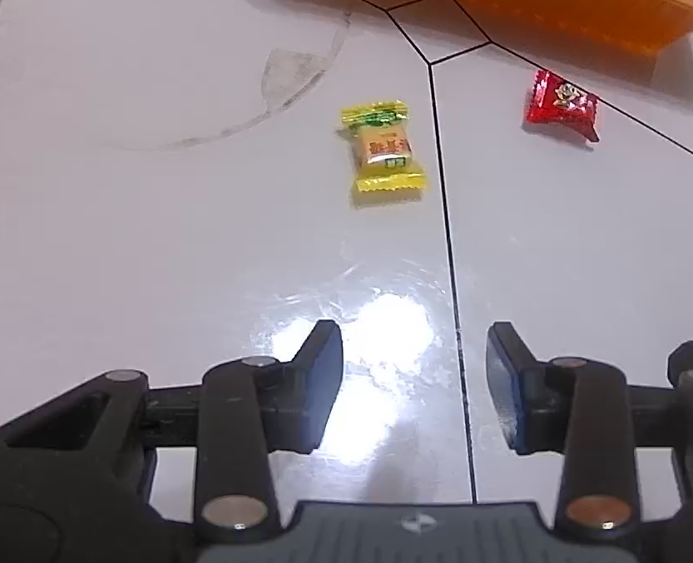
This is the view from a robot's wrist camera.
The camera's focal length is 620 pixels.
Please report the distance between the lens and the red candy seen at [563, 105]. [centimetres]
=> 29.3 cm
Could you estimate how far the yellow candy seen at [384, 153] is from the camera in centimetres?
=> 27.1 cm
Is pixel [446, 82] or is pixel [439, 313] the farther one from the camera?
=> pixel [446, 82]
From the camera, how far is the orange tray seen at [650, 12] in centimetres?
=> 29.7 cm
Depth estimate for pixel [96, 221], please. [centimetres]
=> 25.7 cm
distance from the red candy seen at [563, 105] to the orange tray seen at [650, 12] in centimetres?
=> 8.8 cm
